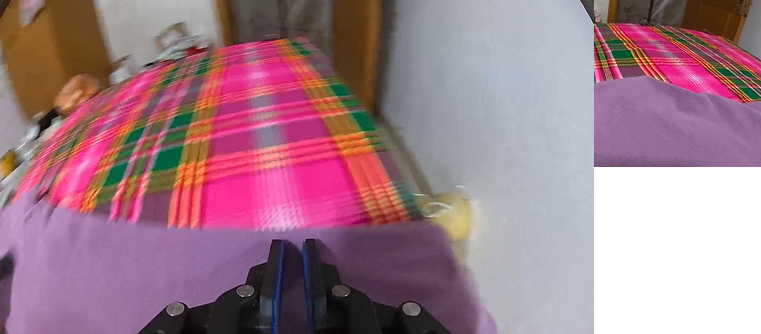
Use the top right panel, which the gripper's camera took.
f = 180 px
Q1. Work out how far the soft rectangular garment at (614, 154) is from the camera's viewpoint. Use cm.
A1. roughly 12.3 centimeters

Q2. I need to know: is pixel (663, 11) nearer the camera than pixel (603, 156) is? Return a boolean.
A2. false

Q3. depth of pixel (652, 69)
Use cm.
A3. roughly 29.8 centimeters

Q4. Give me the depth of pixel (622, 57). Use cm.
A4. roughly 31.6 centimeters

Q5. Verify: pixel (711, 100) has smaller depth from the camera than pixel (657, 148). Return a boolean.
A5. false

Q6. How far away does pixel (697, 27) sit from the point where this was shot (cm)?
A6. roughly 169.0 centimeters

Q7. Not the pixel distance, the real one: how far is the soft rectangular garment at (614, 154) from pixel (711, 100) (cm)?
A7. roughly 13.3 centimeters

